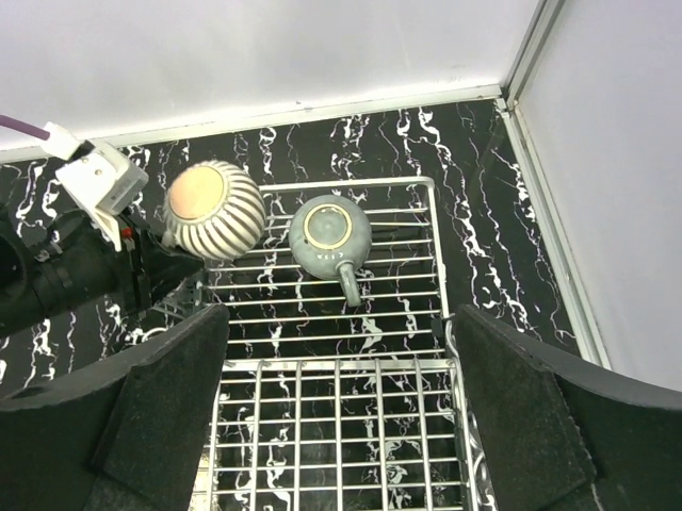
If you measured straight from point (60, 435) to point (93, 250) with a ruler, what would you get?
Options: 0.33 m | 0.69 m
0.33 m
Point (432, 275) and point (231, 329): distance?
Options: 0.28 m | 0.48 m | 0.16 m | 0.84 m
0.28 m
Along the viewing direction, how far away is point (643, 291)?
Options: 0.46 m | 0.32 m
0.46 m
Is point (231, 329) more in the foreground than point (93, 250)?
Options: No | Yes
No
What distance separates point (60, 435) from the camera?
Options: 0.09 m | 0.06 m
0.06 m
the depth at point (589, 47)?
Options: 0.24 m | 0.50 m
0.50 m
